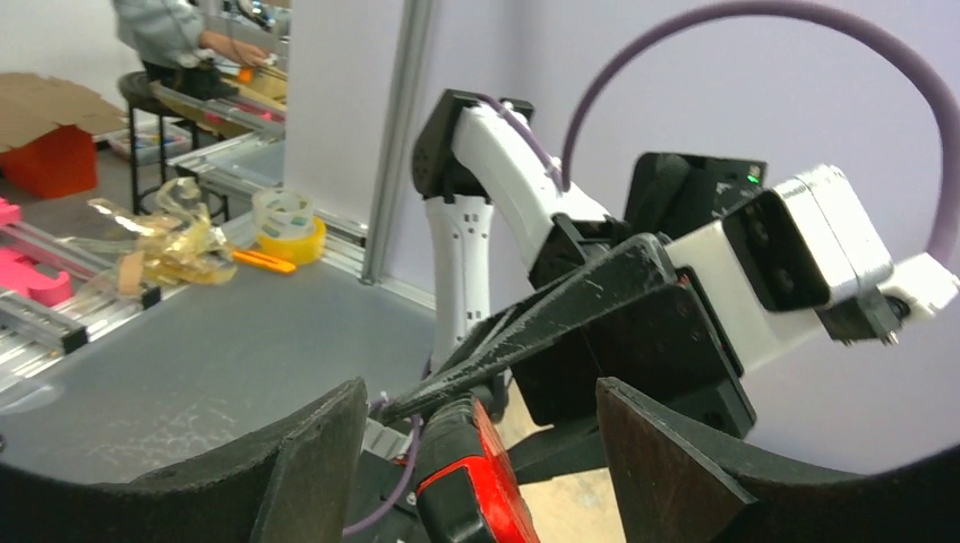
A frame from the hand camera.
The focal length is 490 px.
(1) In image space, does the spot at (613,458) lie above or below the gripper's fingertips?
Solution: In the image, the spot at (613,458) is below the gripper's fingertips.
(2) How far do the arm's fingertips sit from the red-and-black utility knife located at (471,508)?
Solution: Something like 5.1 centimeters.
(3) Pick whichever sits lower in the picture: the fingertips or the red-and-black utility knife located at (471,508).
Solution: The red-and-black utility knife located at (471,508) is lower in the picture.
